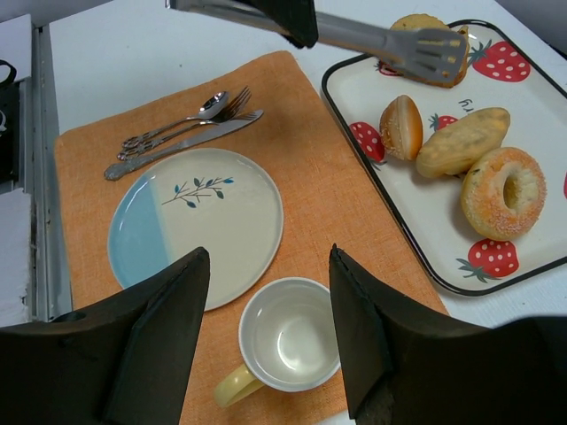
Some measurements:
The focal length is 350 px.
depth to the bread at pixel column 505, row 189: 14 in.
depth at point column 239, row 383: 10 in.
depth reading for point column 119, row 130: 19 in.
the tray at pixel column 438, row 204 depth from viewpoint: 15 in.
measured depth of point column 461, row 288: 14 in.
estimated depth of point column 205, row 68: 21 in.
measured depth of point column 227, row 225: 16 in.
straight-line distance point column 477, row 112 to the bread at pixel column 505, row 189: 4 in.
